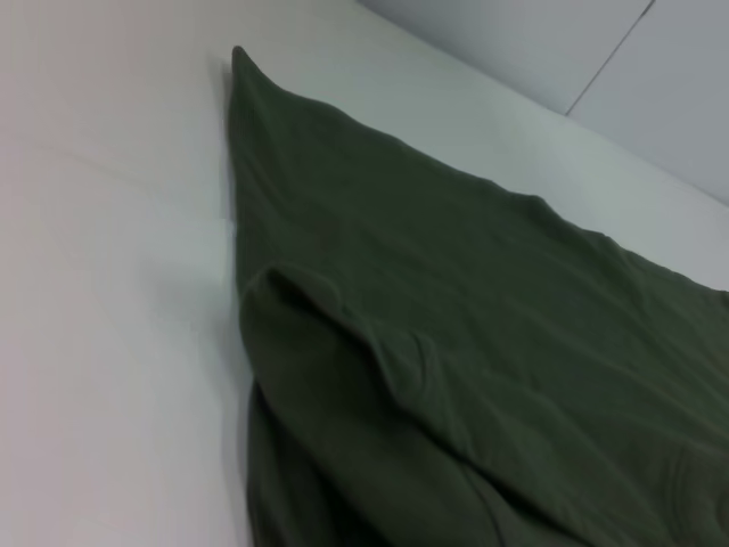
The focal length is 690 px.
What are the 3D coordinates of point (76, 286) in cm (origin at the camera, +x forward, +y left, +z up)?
(23.9, 9.6, -0.3)

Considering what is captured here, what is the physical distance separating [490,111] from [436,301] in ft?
1.460

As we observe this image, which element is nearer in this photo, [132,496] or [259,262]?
[132,496]

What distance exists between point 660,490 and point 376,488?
6.89 inches

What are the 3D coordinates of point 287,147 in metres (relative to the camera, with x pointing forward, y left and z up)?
(0.406, 0.040, 0.077)

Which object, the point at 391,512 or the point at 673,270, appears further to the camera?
the point at 673,270

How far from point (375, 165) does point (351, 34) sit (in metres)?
0.286

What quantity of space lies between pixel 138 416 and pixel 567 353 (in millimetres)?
260

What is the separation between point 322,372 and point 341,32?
1.661 ft

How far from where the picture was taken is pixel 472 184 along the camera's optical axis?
20.87 inches

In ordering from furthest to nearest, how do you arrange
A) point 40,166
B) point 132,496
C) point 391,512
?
point 40,166, point 391,512, point 132,496

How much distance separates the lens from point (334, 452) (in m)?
0.229

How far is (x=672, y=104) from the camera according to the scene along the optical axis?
948mm

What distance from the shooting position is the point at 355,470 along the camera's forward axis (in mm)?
228

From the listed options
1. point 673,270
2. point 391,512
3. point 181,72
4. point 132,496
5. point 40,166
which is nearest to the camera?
point 132,496

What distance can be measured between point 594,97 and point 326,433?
81.9 cm

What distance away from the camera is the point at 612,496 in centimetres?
30.5

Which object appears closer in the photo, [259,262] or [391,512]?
[391,512]

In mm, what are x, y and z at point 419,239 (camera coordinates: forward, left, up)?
(408, -37, 23)

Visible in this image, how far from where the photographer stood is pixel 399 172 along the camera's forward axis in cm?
47.0

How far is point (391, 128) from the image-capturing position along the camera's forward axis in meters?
0.540

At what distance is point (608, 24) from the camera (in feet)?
2.841

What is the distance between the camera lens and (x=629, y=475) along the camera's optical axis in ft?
1.069
